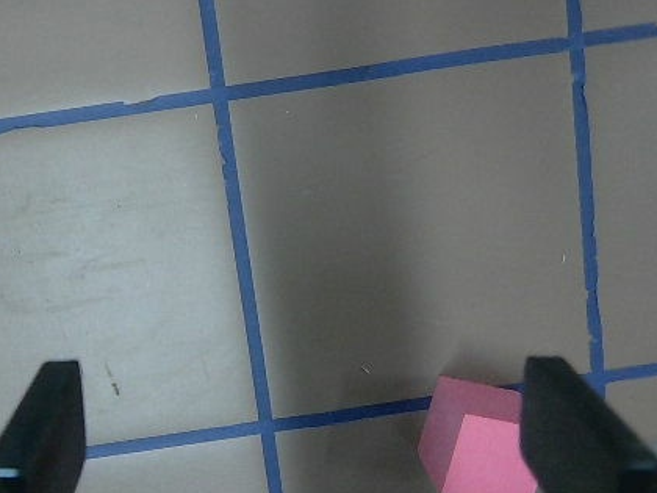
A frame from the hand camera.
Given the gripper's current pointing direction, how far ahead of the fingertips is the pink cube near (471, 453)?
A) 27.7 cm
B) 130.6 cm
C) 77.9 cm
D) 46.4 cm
A)
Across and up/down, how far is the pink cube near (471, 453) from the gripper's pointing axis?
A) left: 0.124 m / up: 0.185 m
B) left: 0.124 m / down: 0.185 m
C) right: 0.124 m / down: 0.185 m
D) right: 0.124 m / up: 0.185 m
C)
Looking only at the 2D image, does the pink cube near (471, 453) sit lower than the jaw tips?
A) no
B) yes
B)
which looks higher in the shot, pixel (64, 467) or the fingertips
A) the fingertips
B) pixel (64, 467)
A)
